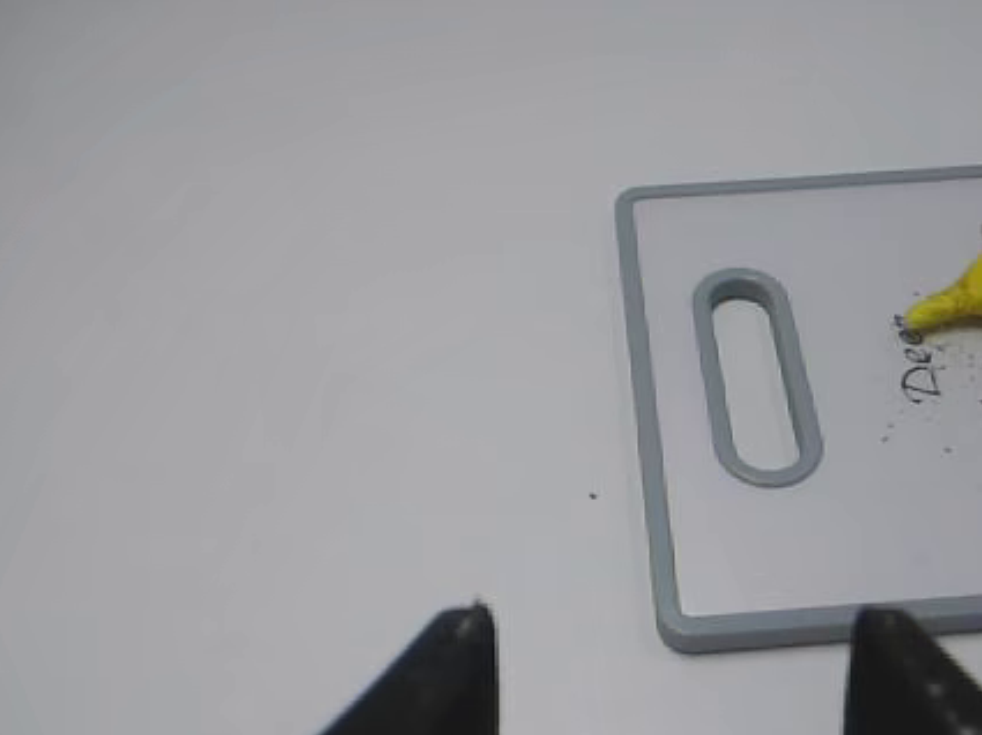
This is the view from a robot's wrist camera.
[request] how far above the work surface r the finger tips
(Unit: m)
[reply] 0.229 m
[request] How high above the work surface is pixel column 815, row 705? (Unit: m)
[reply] 0.000 m
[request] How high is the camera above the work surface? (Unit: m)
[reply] 0.341 m
